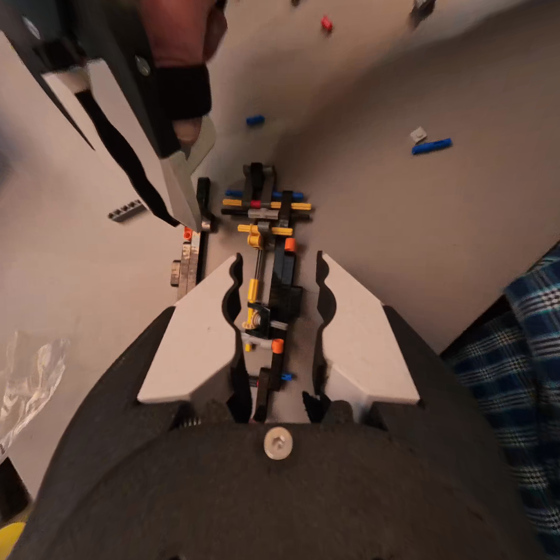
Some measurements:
closer: point x=526, y=178 or point x=243, y=437: point x=243, y=437
real distance point x=273, y=418 to point x=105, y=118: 224 mm
point x=458, y=154 depth estimate: 166 mm
line length point x=526, y=178 to point x=531, y=335: 107 mm
depth of point x=273, y=418: 178 mm
point x=531, y=335 depth value: 121 mm
farther item, point x=52, y=272 vs point x=105, y=118: point x=52, y=272
